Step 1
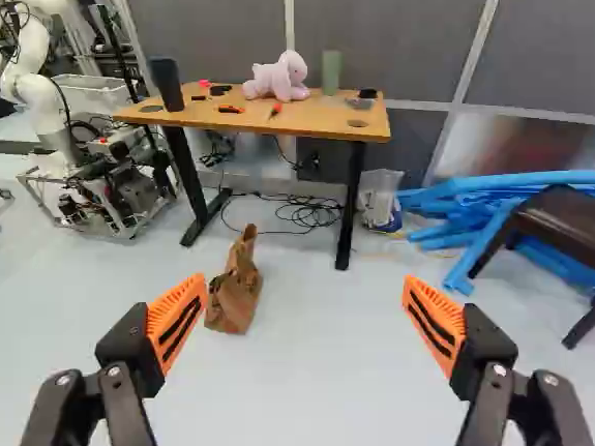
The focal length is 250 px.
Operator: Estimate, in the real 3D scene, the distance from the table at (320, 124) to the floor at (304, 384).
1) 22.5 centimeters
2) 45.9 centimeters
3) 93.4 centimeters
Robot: 3
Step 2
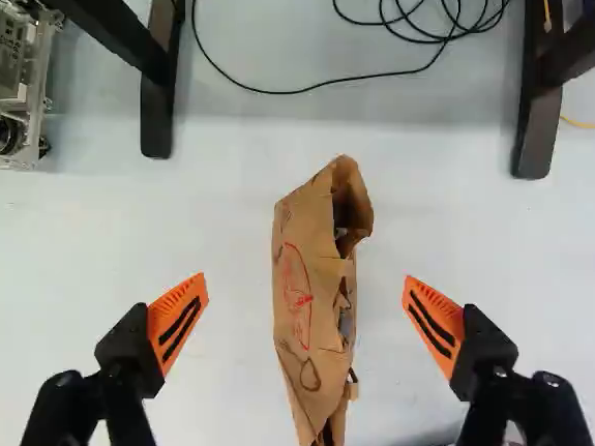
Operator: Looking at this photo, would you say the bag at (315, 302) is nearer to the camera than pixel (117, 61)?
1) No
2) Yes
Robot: 2
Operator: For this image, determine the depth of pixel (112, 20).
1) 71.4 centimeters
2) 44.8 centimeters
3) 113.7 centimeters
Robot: 2
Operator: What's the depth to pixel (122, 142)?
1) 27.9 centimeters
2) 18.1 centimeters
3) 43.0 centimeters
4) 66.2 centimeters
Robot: 4
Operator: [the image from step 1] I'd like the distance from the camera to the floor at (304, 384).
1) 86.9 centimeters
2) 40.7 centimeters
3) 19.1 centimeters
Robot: 1
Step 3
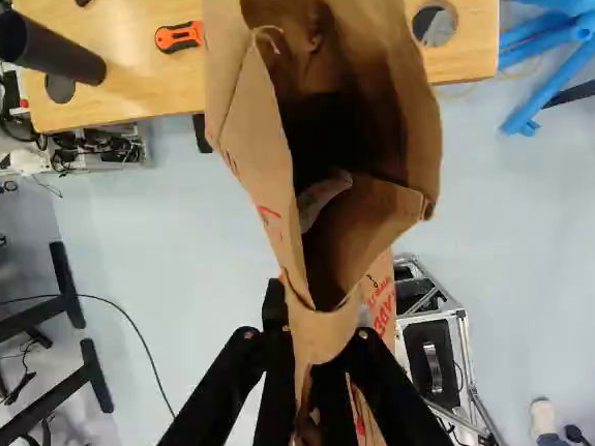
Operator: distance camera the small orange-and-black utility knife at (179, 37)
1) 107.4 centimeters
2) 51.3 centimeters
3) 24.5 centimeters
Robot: 2
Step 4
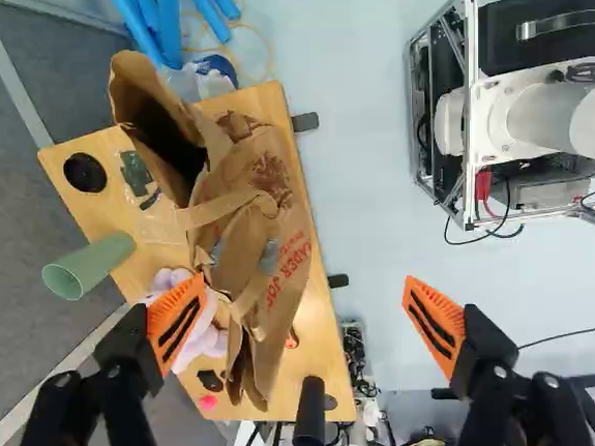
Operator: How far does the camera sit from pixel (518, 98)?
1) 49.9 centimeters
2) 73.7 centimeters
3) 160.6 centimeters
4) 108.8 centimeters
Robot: 1
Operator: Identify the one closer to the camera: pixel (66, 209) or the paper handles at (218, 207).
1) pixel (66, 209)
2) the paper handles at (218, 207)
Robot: 2
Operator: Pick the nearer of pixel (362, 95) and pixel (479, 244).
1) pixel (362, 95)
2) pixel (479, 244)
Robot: 1
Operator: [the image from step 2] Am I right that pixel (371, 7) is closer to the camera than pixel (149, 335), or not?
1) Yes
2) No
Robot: 2
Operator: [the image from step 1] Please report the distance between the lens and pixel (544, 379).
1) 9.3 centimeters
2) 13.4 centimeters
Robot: 1
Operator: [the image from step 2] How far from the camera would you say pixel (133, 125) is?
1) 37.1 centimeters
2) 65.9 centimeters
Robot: 2
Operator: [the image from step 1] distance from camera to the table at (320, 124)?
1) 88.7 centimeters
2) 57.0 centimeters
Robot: 1
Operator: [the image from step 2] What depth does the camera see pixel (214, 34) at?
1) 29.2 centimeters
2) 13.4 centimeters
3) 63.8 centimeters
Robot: 3
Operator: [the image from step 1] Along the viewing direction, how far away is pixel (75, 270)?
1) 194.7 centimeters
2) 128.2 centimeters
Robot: 2
